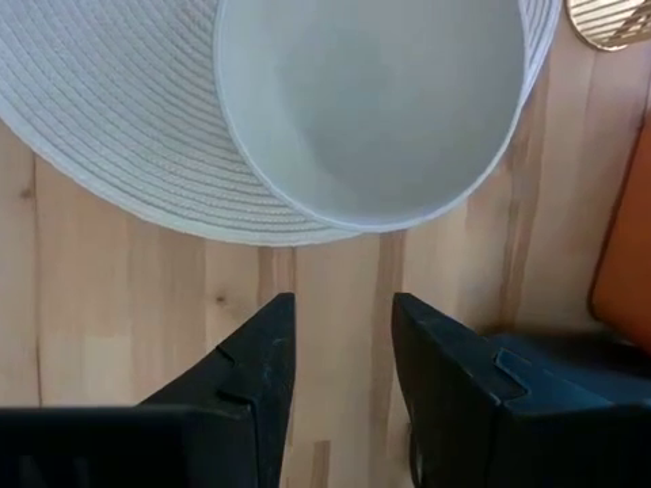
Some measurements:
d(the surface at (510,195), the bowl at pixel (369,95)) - 12.9 cm
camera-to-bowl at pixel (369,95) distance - 27.0 cm
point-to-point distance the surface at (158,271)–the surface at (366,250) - 13.3 cm
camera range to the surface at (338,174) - 27.0 cm
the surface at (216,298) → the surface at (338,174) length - 10.8 cm
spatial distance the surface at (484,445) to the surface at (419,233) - 24.8 cm
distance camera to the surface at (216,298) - 27.4 cm
